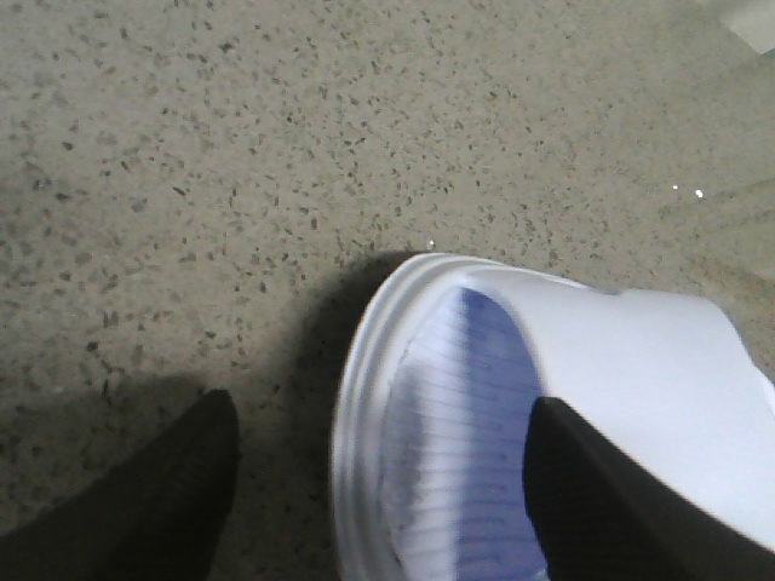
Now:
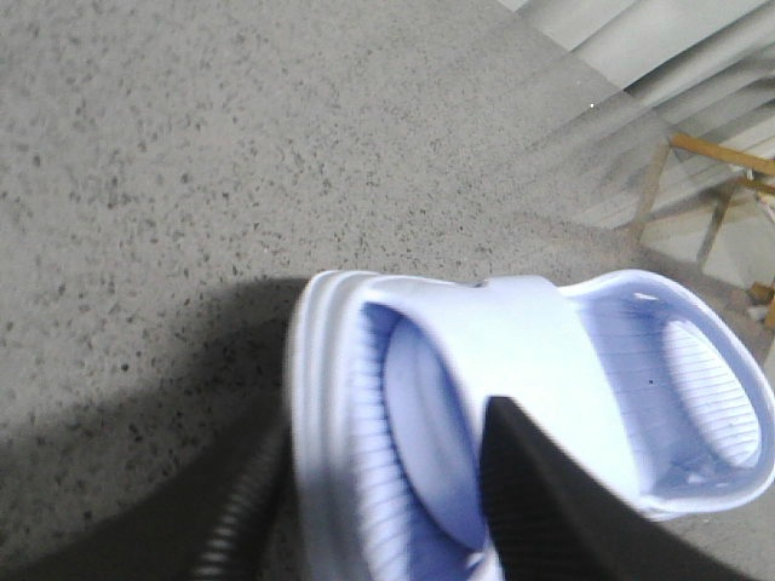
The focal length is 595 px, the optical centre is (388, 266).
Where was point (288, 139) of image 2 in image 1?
[524, 203]
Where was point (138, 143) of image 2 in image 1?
[395, 205]
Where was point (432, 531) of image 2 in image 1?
moved
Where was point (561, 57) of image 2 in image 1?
out of view
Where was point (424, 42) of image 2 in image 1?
[668, 93]
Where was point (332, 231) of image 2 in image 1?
hidden
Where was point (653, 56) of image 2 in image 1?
out of view
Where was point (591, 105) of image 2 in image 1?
out of view
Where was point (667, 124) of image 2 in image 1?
out of view
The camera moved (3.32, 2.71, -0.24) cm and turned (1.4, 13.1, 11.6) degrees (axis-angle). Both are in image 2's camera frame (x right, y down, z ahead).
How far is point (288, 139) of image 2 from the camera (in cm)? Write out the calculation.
Same point in image 1: (524, 203)
Lens distortion: small
With the camera's turn undone = (524, 203) rotated by (-1.4, -13.1, -11.6) degrees = (373, 207)
Parallax in x = 373 - 288 = 85 px
Pixels from centre = 373 - 388 = -15 px
Depth = (focal length * move right - pixels from centre * move ahead) / parallax = (595 * 3.32 - (-15) * (-0.24)) / 85 = (1975.4 - 3.6) / 85 = 1971.8 / 85 = 23.2 cm
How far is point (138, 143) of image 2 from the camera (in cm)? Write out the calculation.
Same point in image 1: (395, 205)
Lens distortion: small
With the camera's turn undone = (395, 205) rotated by (-1.4, -13.1, -11.6) degrees = (247, 232)
Parallax in x = 247 - 138 = 109 px
Pixels from centre = 247 - 388 = -141 px
Depth = (focal length * move right - pixels from centre * move ahead) / parallax = (595 * 3.32 - (-141) * (-0.24)) / 109 = (1975.4 - 33.84) / 109 = 1941.56 / 109 = 17.8 cm
